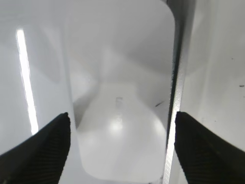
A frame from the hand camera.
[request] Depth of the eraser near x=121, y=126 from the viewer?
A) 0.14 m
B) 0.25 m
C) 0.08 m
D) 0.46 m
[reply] A) 0.14 m
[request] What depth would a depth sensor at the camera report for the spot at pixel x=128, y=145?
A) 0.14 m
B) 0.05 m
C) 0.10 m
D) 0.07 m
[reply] A) 0.14 m
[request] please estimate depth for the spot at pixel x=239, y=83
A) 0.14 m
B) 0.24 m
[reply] A) 0.14 m
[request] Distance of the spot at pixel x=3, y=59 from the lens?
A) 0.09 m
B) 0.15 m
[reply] B) 0.15 m
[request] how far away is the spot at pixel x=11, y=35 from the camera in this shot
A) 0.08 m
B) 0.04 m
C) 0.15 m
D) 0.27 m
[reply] C) 0.15 m
